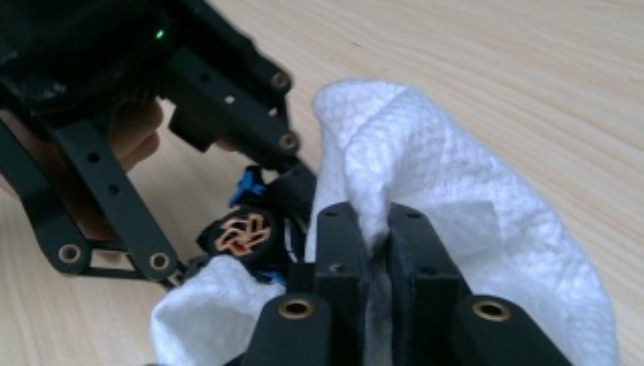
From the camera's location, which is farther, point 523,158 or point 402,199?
point 523,158

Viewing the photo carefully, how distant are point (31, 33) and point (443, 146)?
0.103 m

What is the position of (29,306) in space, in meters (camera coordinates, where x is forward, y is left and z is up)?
(0.206, 0.140, -0.059)

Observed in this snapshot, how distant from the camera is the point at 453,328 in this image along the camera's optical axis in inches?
2.60

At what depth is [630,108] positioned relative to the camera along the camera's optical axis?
9.46 inches

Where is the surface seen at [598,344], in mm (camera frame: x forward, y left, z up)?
(96, -62, -36)

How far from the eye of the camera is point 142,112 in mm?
167

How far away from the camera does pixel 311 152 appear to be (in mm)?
255

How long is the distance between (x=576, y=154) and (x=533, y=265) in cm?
13.6

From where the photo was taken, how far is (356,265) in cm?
7.5

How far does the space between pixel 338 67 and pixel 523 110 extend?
0.129 metres

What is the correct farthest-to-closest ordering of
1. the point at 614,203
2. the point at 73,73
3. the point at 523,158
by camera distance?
the point at 523,158 → the point at 614,203 → the point at 73,73

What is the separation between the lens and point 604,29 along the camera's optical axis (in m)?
0.300

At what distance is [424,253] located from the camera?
78mm

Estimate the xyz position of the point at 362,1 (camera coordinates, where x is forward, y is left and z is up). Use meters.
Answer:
(0.393, -0.035, 0.159)

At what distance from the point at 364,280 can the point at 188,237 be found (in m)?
0.166

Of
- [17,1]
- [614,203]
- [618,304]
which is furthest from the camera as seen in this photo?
[614,203]

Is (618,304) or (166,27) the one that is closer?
(166,27)

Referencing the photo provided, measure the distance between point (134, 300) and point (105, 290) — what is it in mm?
18

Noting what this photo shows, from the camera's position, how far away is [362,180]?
10.4 cm

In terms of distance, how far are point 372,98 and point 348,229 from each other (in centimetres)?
5.7

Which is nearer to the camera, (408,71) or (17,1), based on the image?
(17,1)

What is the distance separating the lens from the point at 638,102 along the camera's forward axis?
0.243 m
